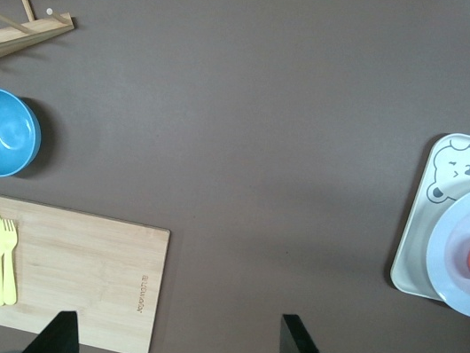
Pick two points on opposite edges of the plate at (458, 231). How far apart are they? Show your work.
Real size ≈ 17.2 cm
Opposite edges: (454, 203), (454, 309)
Size in the image = 309 - 203 = 106 px
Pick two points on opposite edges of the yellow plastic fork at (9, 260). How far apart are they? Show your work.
Real size ≈ 15.4 cm
Opposite edges: (9, 219), (10, 304)
Size in the image = sqrt((10 - 9)^2 + (304 - 219)^2) = 85 px
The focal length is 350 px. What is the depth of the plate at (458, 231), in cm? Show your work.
Distance from the camera = focal length * real size / size in the image = 350 * 17.2 / 106 = 56.8 cm
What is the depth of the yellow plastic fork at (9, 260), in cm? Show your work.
Distance from the camera = focal length * real size / size in the image = 350 * 15.4 / 85 = 63.4 cm
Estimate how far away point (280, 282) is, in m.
0.589
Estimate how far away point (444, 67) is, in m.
0.518
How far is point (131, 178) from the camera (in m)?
0.576
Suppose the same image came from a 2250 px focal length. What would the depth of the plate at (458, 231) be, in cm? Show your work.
Distance from the camera = focal length * real size / size in the image = 2250 * 17.2 / 106 = 365.1 cm
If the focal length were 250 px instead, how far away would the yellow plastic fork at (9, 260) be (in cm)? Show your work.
Distance from the camera = focal length * real size / size in the image = 250 * 15.4 / 85 = 45.3 cm
